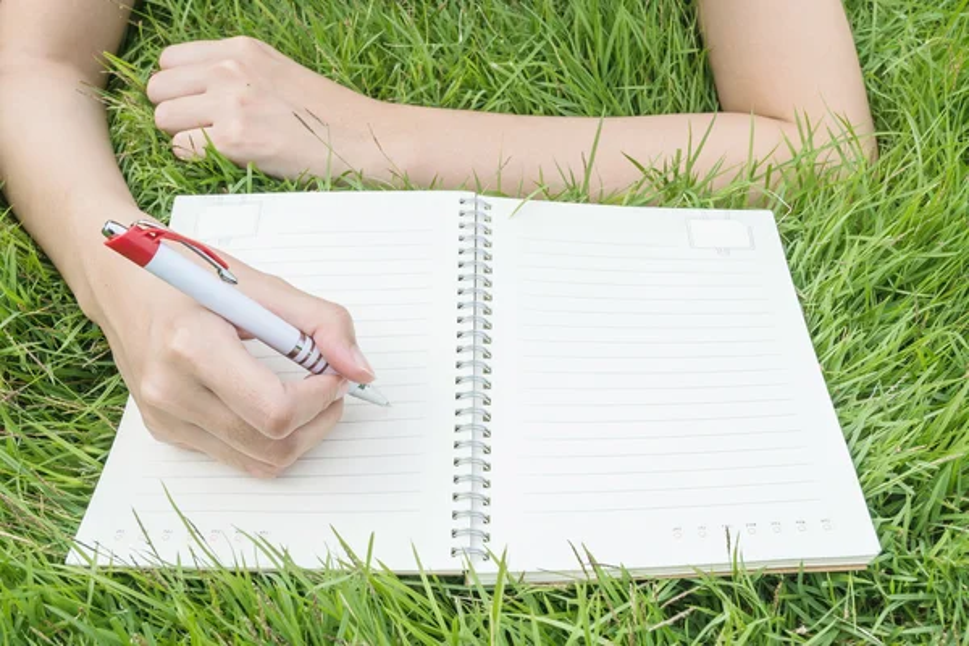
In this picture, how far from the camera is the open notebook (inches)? 23.7 in.
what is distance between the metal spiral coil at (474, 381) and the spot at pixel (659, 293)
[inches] 4.1 in.
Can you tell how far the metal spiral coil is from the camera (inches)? 23.7 in.
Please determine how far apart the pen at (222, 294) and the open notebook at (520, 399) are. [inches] 5.5 in.
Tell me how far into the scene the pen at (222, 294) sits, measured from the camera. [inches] 21.0 in.
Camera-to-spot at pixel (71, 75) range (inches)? 28.5 in.
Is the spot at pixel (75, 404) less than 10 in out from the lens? No.
